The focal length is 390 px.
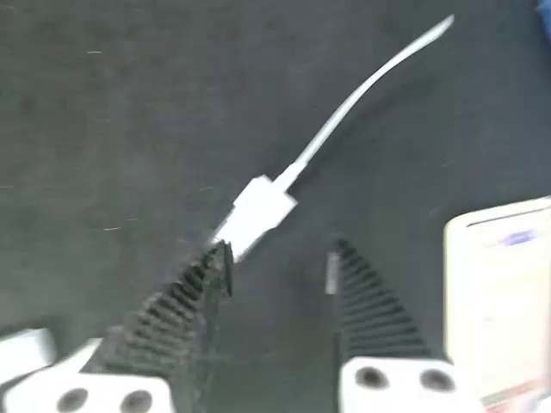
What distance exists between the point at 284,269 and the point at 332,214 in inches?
1.56

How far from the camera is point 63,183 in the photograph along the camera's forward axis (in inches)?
7.22

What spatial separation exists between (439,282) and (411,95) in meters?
0.109

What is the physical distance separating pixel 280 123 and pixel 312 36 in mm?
47

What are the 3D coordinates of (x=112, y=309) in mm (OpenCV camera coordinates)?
(-79, 54, 195)

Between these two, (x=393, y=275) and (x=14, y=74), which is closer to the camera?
(x=14, y=74)

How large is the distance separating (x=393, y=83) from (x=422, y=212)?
0.073m

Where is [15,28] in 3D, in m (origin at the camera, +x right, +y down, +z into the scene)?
(-0.113, -0.076, 0.172)

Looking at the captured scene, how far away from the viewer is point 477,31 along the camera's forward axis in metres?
0.215

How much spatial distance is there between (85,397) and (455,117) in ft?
0.708

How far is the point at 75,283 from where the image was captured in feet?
0.622

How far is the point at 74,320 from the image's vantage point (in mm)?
191

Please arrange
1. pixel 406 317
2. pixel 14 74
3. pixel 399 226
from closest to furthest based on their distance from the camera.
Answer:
pixel 406 317
pixel 14 74
pixel 399 226

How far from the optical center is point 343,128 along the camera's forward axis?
20.7 cm

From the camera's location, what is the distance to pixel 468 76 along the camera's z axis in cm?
21.7

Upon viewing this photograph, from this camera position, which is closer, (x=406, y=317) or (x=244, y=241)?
(x=406, y=317)

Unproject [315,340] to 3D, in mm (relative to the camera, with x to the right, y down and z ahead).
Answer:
(25, 78, 219)

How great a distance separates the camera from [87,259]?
0.622 ft

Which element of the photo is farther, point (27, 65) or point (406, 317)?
point (27, 65)

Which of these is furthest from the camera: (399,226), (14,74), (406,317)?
(399,226)

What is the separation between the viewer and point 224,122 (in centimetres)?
19.5

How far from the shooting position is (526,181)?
0.232 meters

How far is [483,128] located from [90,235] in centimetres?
21.8
